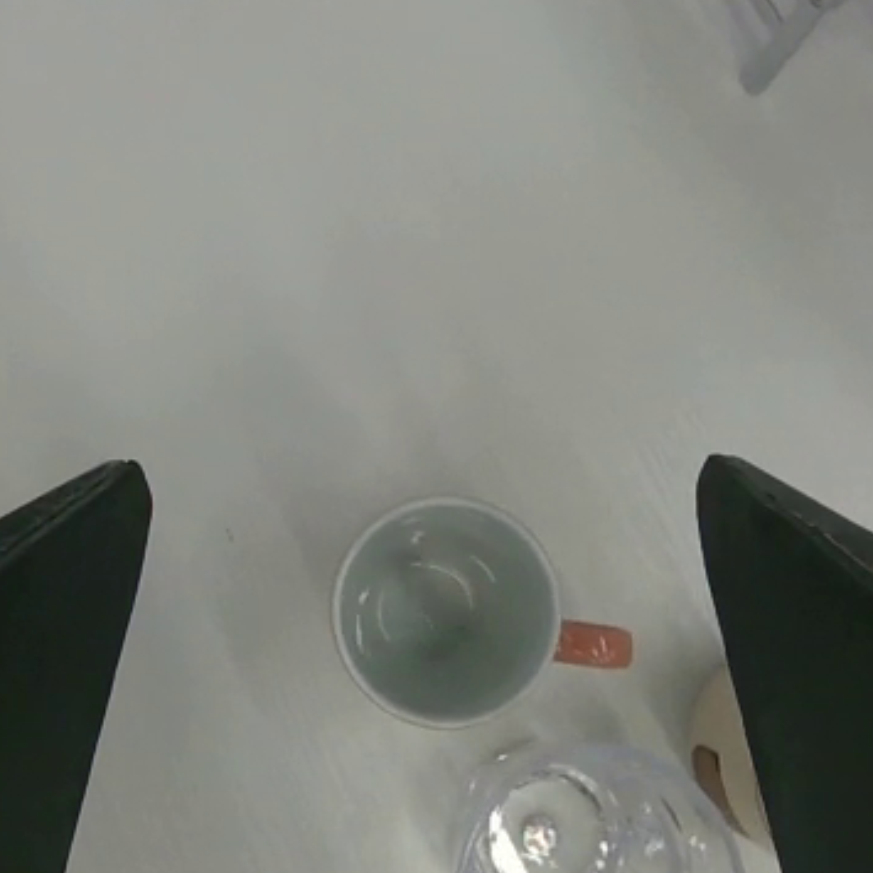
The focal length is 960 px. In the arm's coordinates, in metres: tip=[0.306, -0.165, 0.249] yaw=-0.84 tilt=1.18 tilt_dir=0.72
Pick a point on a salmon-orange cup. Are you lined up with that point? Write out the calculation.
Salmon-orange cup: at (446, 611)
Going straight down, the gripper lands at: (401, 593)
Offset right in the image ≈ 0.017 m
Offset up in the image ≈ -0.006 m
Image right, in the arm's axes = (cos(yaw), sin(yaw)) = (cos(-0.84), sin(-0.84)) = (0.667, -0.745)
Image up, in the arm's axes = (-sin(yaw), cos(yaw)) = (0.745, 0.667)
Move = offset right × image right + offset up × image up = 0.017 × (0.667, -0.745) + (-0.006) × (0.745, 0.667) = (0.007, -0.017) m
Target = tip + move = (0.306, -0.165) + (0.007, -0.017) = (0.313, -0.182) m
Length of the move = √(0.007² + (-0.017)²) = 0.018 m
Lined up (within 0.02 m)? 0.018 < 0.02, so yes
